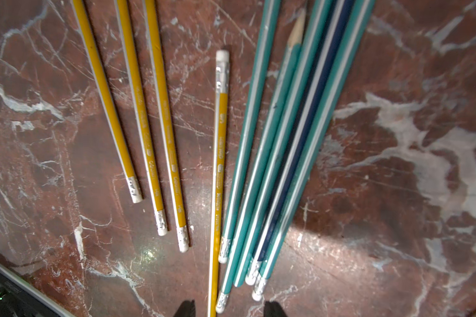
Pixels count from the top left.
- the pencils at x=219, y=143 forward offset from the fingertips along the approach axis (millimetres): 61
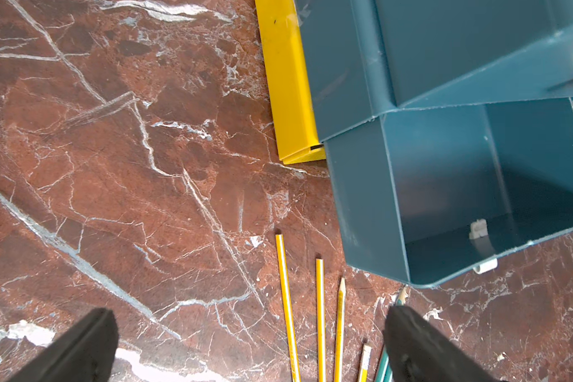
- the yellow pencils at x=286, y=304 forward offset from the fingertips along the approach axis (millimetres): 116
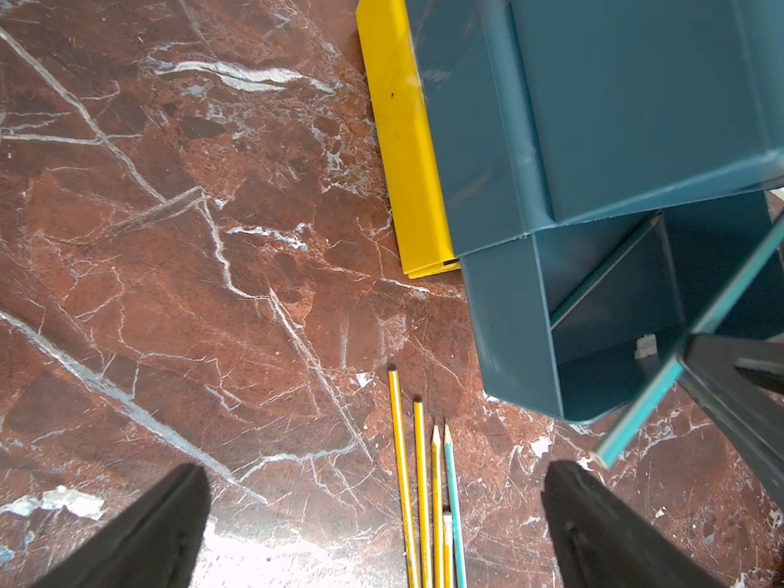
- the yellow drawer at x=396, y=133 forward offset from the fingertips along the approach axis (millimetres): 200
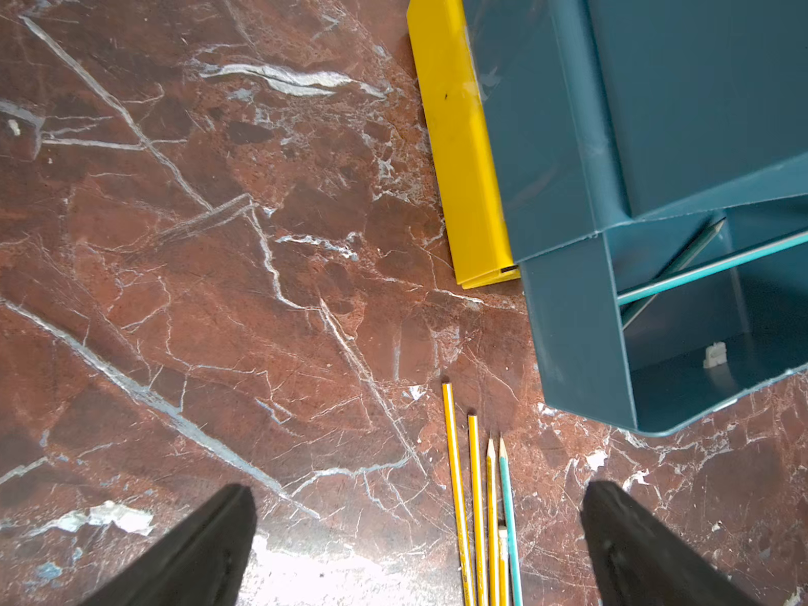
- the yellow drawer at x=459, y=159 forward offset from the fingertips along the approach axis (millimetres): 172
